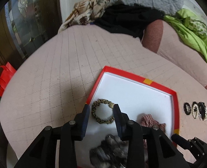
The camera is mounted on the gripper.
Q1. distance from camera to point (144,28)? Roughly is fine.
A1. 39 cm

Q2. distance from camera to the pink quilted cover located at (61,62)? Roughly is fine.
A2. 28 cm

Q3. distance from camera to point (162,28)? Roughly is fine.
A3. 32 cm

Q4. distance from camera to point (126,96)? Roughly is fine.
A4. 21 cm

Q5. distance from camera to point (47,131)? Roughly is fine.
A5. 6 cm

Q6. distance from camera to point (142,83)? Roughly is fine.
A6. 24 cm

